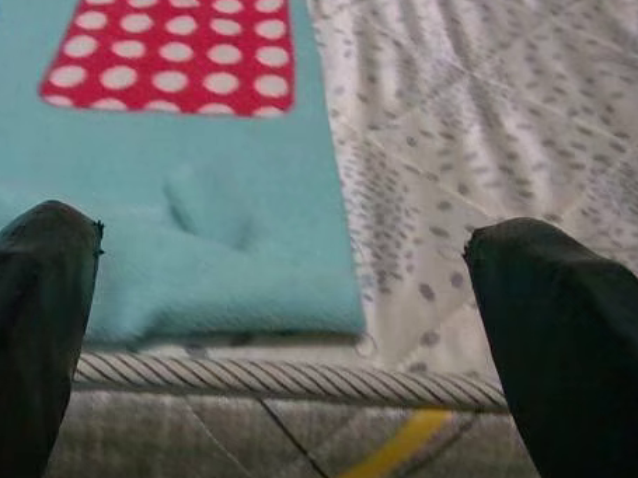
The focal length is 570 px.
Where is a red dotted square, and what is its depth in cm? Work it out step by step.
Pixel: (146, 45)
Edges: (59, 44), (291, 49)
Size in the image = √((291 − 59)² + (49 − 44)²) = 232 px
True size ≈ 13.5 cm
Distance from the camera = focal length × true size ÷ size in the image = 570 × 13.5 ÷ 232 = 33.2 cm
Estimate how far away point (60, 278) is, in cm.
8.1
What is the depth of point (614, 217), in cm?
25.4
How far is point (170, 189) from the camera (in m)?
0.245
